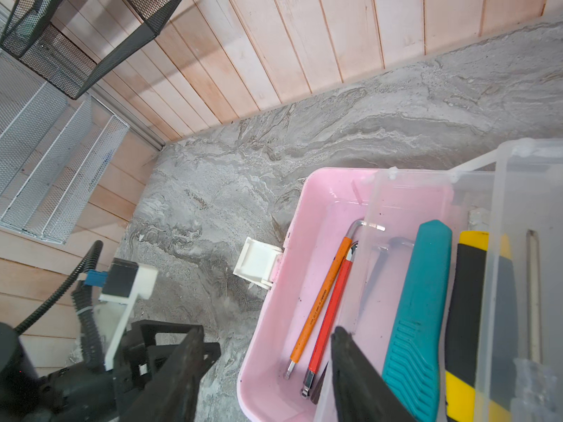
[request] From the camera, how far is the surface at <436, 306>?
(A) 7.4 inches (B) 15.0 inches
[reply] A
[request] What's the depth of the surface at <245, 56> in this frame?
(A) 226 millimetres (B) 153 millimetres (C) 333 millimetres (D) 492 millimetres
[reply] D
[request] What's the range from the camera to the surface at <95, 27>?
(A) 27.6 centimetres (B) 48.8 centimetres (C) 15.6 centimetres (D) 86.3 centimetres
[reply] B
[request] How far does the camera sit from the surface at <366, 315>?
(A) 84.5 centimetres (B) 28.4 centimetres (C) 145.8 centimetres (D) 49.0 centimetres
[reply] B
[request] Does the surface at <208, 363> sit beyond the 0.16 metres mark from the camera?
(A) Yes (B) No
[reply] A
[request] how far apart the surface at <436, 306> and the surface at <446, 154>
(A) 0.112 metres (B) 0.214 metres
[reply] B
